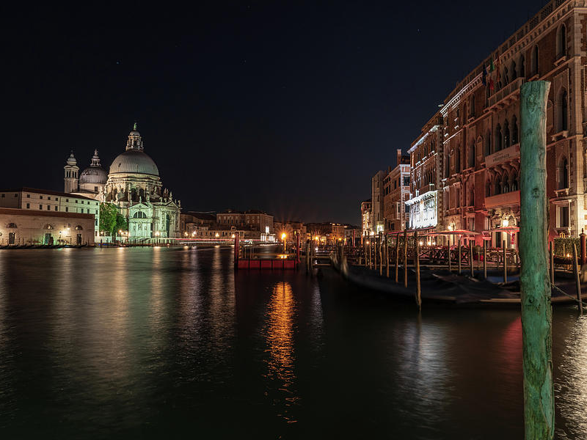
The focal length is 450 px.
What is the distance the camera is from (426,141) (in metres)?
47.2

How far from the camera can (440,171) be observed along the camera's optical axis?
1652 inches

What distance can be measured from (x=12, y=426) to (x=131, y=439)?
5.77ft

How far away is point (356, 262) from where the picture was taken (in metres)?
36.0

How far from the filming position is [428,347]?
1018 cm

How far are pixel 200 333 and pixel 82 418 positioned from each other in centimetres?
533

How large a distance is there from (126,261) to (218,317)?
103ft

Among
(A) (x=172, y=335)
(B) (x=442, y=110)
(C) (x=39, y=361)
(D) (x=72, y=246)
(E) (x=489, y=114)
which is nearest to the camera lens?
(C) (x=39, y=361)

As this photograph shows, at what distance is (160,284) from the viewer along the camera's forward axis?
22.8 metres

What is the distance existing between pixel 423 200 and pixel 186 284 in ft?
105

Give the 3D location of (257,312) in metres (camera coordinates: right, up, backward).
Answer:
(-1.20, -3.05, -14.83)

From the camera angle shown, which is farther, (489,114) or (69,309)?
(489,114)

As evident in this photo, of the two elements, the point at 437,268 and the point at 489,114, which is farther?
the point at 489,114

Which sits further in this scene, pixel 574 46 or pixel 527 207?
pixel 574 46

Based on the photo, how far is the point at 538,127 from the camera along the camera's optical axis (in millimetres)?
4553

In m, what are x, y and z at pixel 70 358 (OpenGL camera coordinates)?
(-4.56, -2.84, -9.23)

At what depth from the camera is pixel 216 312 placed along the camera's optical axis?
14899 mm

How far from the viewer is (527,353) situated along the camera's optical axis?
4.54 m

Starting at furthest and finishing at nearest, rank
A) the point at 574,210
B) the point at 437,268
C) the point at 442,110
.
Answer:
the point at 442,110
the point at 437,268
the point at 574,210

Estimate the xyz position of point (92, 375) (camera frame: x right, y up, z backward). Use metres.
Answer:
(-3.64, -2.81, -8.14)

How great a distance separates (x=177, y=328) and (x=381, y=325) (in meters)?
5.67

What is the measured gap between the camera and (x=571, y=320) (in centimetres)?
1298

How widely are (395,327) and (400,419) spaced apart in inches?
246
